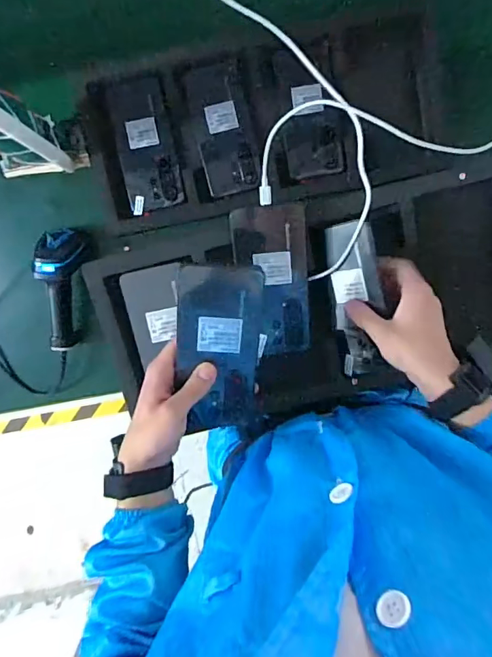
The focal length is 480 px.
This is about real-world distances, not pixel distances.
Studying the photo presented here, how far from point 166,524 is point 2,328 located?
450mm

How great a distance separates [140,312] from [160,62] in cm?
35.3

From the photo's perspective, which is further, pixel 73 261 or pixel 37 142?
pixel 73 261

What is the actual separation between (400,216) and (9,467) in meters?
1.50

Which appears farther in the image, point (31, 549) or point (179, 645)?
point (31, 549)

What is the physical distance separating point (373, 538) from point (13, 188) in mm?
685

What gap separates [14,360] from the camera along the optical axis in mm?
738

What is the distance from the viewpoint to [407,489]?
1.211ft

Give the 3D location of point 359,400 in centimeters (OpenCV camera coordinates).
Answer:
(13.2, 8.4, 56.0)

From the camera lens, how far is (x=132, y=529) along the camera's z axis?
429 millimetres

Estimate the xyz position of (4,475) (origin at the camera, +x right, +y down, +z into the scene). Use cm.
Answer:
(-78.6, 47.7, 156.3)

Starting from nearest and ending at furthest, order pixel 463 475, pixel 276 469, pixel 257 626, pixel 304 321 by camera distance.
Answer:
pixel 257 626 < pixel 463 475 < pixel 276 469 < pixel 304 321

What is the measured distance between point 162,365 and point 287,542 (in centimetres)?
19.8

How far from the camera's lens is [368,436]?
44.4cm

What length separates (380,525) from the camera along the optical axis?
0.33 meters

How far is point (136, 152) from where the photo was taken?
26.60 inches

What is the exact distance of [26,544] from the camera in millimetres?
1594

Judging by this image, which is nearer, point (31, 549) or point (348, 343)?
point (348, 343)

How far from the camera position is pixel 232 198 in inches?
27.02

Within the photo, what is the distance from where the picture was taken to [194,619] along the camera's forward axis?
341 millimetres

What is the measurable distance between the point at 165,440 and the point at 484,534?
27.0 cm

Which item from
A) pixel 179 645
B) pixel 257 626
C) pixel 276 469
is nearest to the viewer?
pixel 257 626

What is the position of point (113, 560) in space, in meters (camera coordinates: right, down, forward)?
(-0.121, 0.211, 0.436)
